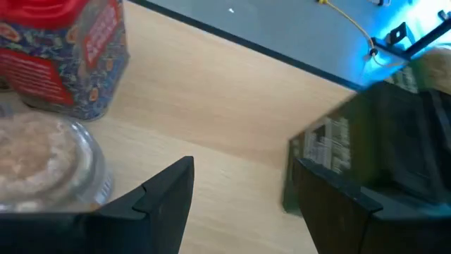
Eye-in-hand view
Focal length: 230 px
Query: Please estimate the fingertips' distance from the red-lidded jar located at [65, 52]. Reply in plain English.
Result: The gap from the gripper tips to the red-lidded jar located at [65, 52] is around 91 millimetres.
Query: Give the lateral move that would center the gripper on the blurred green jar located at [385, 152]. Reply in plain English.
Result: Measured sideways from the fingers, the position of the blurred green jar located at [385, 152] is 54 millimetres to the right.
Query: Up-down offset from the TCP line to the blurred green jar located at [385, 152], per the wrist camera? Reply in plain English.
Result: Measured in the wrist cam image, the blurred green jar located at [385, 152]'s vertical distance from the end effector's aim line is 14 millimetres up.
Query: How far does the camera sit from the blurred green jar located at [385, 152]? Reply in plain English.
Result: The distance from the camera to the blurred green jar located at [385, 152] comes out to 91 millimetres.
